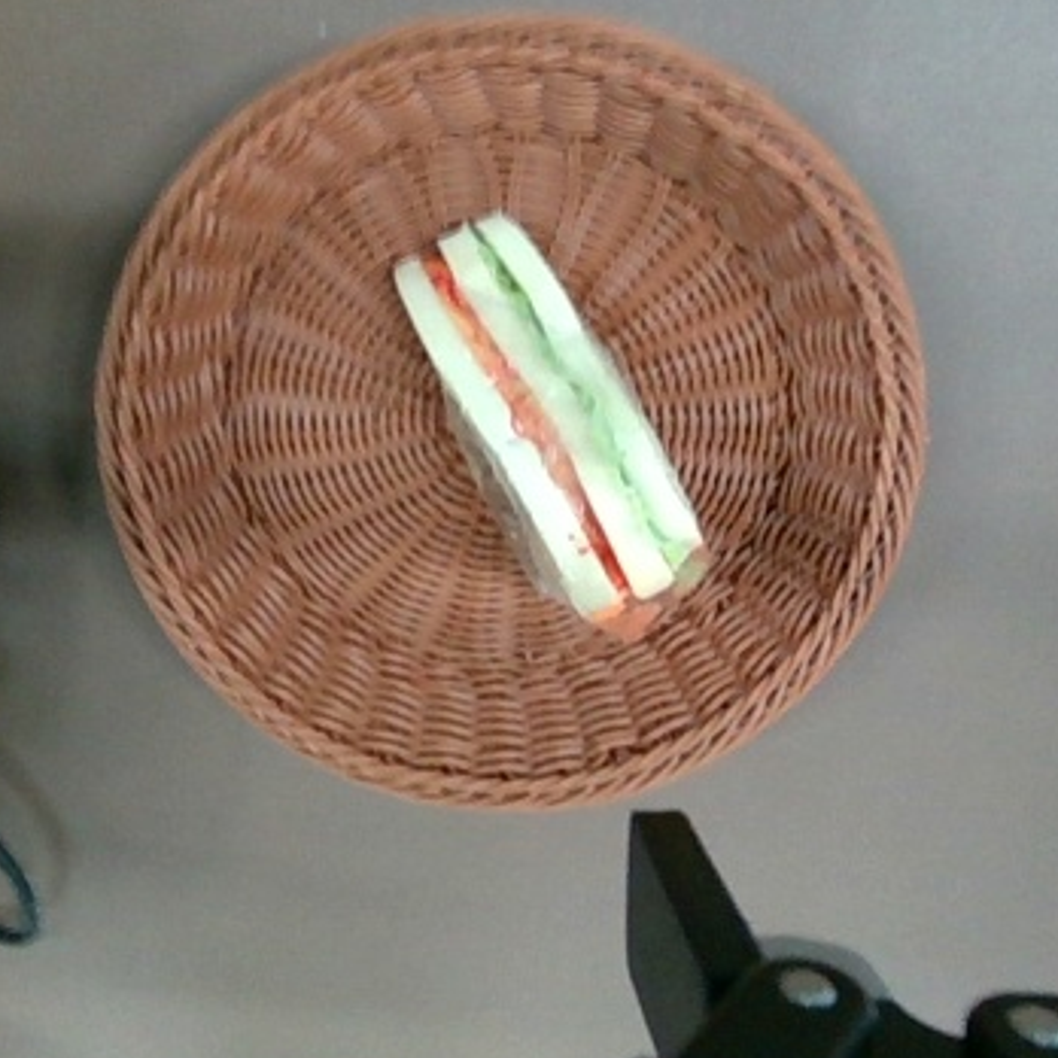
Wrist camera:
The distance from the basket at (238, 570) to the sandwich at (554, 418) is one hundred sixty millimetres.
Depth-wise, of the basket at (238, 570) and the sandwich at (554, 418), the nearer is the sandwich.
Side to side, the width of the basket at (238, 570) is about two hundred eighty-eight millimetres.
